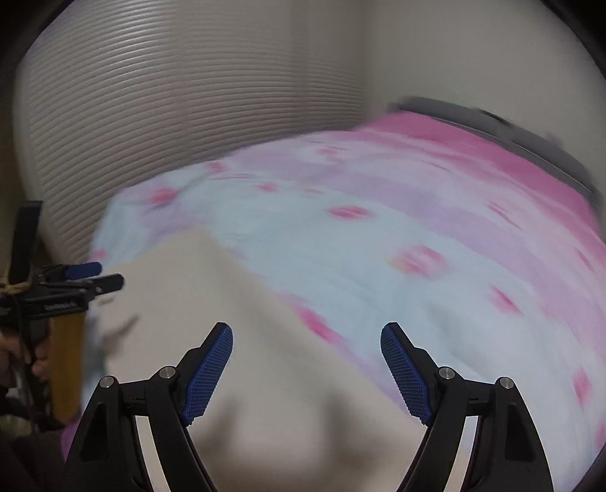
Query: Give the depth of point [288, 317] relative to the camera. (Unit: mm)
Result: Approx. 257 millimeters.
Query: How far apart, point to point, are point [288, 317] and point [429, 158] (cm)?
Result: Approx. 76.4 centimeters.
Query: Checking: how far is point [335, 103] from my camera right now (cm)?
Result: Approx. 169.9 centimeters.
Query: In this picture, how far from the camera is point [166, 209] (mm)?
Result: Approx. 472 millimeters.
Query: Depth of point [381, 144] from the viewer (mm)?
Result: Approx. 831 millimeters.
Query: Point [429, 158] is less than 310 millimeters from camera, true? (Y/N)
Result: N.
